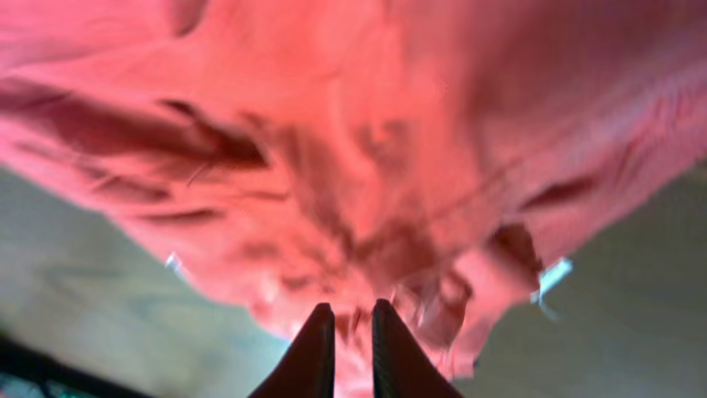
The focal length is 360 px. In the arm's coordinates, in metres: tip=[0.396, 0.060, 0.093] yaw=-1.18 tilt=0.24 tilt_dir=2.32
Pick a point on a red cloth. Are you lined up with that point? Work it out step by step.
Red cloth: at (315, 143)
Going straight down, the gripper lands at: (396, 171)
Error right in the picture ≈ -0.042 m
Error up in the picture ≈ 0.012 m
Picture right, in the arm's axes = (cos(yaw), sin(yaw)) = (cos(-1.18), sin(-1.18)) = (0.381, -0.925)
Picture up, in the arm's axes = (-sin(yaw), cos(yaw)) = (0.925, 0.381)
Move = error right · picture right + error up · picture up = -0.042 · (0.381, -0.925) + 0.012 · (0.925, 0.381) = (-0.005, 0.043) m
New position = tip + move = (0.396, 0.060) + (-0.005, 0.043) = (0.391, 0.103) m
Length of the move = √((-0.005)² + 0.043²) = 0.043 m
Lined up (within 0.02 m)? 0.043 ≥ 0.02, so no
